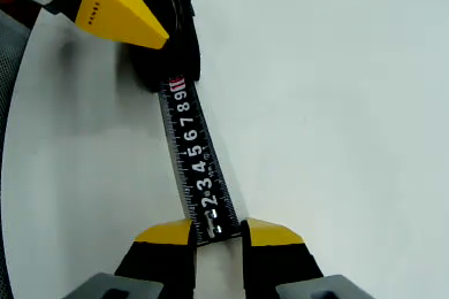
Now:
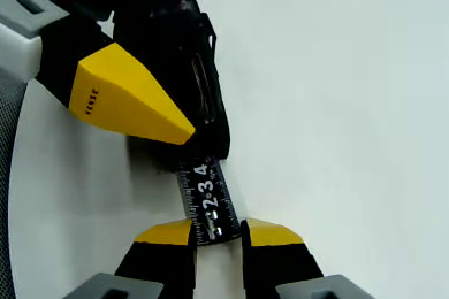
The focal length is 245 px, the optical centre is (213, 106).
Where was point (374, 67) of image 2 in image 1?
[341, 20]
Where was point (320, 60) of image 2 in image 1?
[291, 12]
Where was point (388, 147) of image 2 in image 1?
[352, 83]
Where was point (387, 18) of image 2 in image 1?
out of view
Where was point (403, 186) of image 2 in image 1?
[368, 118]
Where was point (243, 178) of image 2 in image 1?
[217, 100]
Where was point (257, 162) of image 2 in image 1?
[230, 87]
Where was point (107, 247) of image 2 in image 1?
[94, 166]
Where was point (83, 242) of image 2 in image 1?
[73, 164]
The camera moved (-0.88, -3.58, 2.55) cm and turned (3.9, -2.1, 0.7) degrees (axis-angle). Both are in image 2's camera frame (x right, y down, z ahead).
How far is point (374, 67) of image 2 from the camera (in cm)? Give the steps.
Match in image 1: (341, 20)
Lens distortion: too large to triangulate
Depth by eye: about 17.2 cm
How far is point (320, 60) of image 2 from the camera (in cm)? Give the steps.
Match in image 1: (291, 12)
Lens distortion: too large to triangulate
Depth by eye: about 18.1 cm
